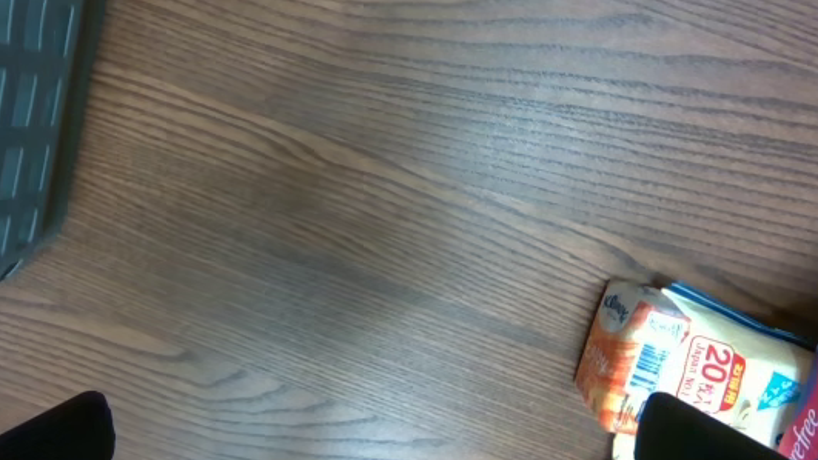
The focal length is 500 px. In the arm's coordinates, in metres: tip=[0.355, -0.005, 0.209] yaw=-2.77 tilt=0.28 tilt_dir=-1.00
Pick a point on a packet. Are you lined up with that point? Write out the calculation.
Packet: pixel (817, 445)
Going straight down, the gripper lands at: (384, 236)
Gap right in the image ≈ 0.218 m
Gap up in the image ≈ -0.090 m
Image right, in the arm's axes = (cos(yaw), sin(yaw)) = (cos(-2.77), sin(-2.77)) = (-0.932, -0.363)
Image up, in the arm's axes = (-sin(yaw), cos(yaw)) = (0.363, -0.932)
Move = gap right × image right + gap up × image up = 0.218 × (-0.932, -0.363) + (-0.090) × (0.363, -0.932) = (-0.236, 0.005) m
Target = tip + move = (0.355, -0.005) + (-0.236, 0.005) = (0.119, 0.000) m
Distance to move = √((-0.236)² + 0.005²) = 0.236 m
Lined up (within 0.02 m)? 0.236 ≥ 0.02, so no
